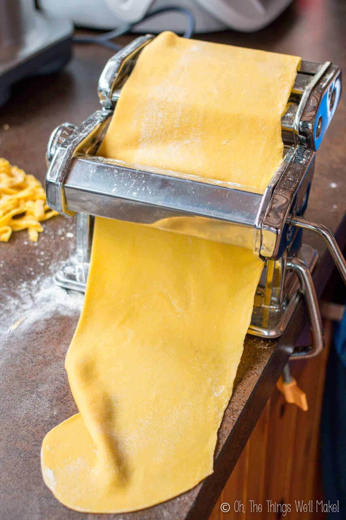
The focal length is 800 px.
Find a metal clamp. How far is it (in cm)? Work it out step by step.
Location: (310, 308)
Edges: (301, 260), (314, 356)
Size in pixels = √((314 - 301)² + (356 - 260)²) = 97 px
Physical size ≈ 8.4 cm
Depth = focal length × physical size / size in pixels = 800 × 8.4 / 97 = 69.3 cm
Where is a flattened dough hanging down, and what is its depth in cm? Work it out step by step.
Location: (168, 284)
Edges: (114, 509), (223, 47)
Size in pixels = √((223 - 114)² + (509 - 47)²) = 475 px
Physical size ≈ 38.8 cm
Depth = focal length × physical size / size in pixels = 800 × 38.8 / 475 = 65.3 cm
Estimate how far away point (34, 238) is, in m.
0.804
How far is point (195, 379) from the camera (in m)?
0.634
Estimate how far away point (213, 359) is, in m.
0.645
